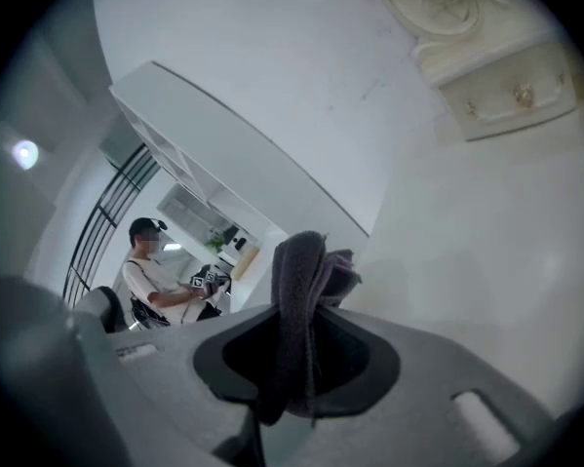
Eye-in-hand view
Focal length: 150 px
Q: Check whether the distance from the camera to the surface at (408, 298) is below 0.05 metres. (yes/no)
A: No.
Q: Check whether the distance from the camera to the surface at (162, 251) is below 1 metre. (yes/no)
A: No.
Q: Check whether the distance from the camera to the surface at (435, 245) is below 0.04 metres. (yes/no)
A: No.
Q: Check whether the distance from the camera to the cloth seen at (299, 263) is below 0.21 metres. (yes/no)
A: Yes.
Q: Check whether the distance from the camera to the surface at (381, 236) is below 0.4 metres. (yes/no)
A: Yes.
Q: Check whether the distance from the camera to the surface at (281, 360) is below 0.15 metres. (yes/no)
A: Yes.
